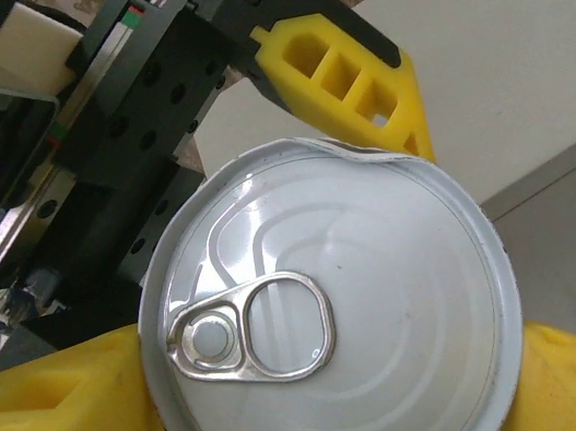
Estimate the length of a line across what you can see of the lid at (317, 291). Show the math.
Actual size ~ 7.6 cm
Edges: (143, 291), (516, 291)
Size in pixels = 516 - 143 = 373 px
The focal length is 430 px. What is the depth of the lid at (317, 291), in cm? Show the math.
Depth = focal length * actual size / size in pixels = 430 * 7.6 / 373 = 8.8 cm
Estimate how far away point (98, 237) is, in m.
0.132
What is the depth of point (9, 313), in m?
0.124
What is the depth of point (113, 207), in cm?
13.2
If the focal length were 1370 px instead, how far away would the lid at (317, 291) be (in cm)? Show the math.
Depth = focal length * actual size / size in pixels = 1370 * 7.6 / 373 = 27.9 cm
